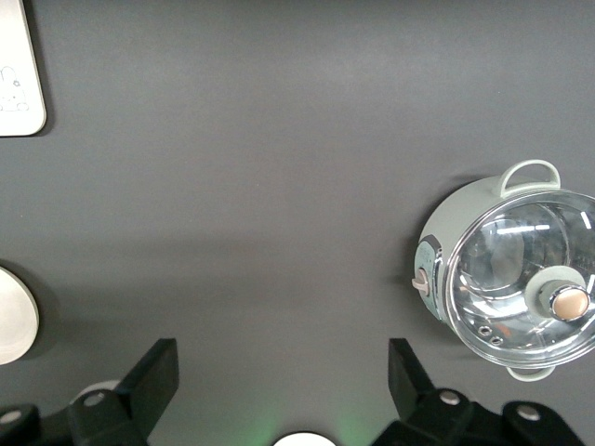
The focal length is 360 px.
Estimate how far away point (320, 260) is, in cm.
58.7
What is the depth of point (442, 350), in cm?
62.3
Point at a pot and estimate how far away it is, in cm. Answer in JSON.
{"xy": [509, 283], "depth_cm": 55.0}
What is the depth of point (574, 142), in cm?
53.0
